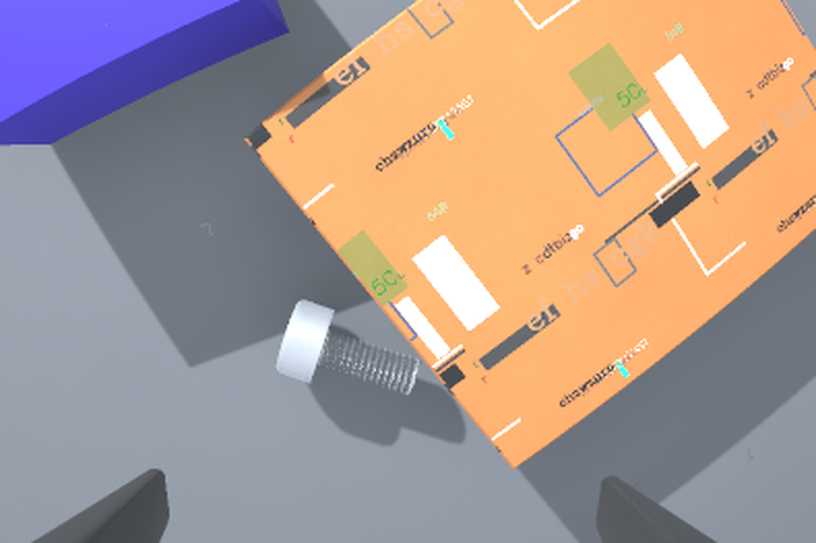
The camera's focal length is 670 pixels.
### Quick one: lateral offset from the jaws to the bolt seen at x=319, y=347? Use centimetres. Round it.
Left: 2 centimetres.

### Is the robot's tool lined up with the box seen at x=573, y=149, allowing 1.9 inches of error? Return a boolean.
False

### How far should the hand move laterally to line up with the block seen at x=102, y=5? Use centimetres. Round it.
Left: 7 centimetres.

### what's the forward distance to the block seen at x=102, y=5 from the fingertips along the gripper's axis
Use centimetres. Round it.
Around 2 centimetres.

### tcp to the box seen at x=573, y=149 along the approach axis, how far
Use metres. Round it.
Around 0.03 metres.

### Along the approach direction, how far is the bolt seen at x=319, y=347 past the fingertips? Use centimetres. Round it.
Around 5 centimetres.

